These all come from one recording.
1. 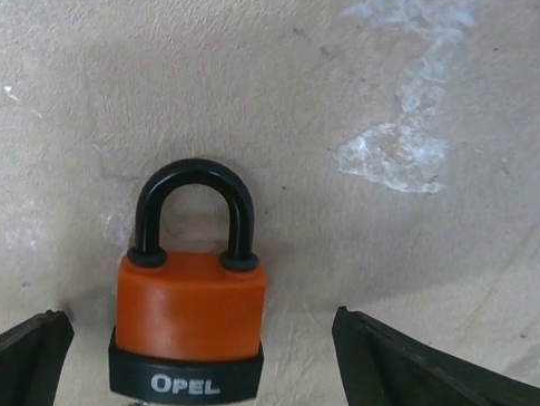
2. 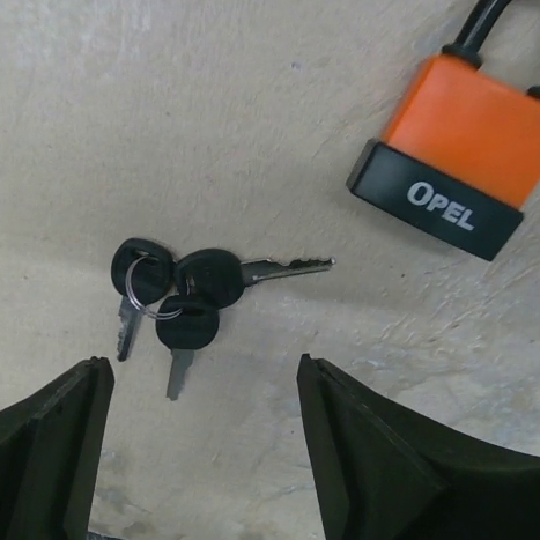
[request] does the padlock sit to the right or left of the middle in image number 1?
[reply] left
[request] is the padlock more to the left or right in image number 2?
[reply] right
